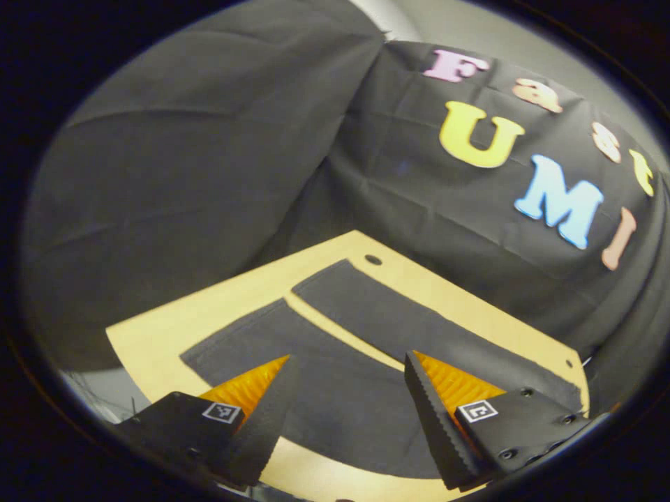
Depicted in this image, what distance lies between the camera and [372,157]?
0.730 metres

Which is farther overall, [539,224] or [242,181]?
[242,181]

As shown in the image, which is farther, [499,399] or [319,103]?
[319,103]

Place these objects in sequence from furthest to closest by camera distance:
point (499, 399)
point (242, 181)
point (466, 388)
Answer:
point (242, 181)
point (466, 388)
point (499, 399)

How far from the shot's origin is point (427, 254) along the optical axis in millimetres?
741

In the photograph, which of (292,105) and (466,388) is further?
(292,105)

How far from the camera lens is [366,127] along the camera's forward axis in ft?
2.340

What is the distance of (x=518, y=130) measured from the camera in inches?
20.76

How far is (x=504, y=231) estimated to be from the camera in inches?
25.13

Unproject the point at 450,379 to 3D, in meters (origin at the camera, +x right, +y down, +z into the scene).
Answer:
(0.058, 0.075, 0.085)

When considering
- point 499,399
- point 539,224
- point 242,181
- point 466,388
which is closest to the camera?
point 499,399

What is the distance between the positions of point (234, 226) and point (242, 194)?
163mm

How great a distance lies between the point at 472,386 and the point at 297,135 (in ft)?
3.314

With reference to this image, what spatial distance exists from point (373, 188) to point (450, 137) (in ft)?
1.223

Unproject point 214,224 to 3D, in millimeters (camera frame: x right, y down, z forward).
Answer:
(-496, -122, 818)

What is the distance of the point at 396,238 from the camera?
2.503 feet

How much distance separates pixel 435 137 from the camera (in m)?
0.649

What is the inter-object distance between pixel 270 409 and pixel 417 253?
2.479 ft

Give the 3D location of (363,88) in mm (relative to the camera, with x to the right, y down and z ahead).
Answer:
(99, -761, 678)

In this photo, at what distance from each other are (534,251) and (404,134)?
0.716 m

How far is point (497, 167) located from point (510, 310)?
64.2 cm

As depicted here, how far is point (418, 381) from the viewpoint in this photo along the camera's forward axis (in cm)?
9.1

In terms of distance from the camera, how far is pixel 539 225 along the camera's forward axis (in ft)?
1.918
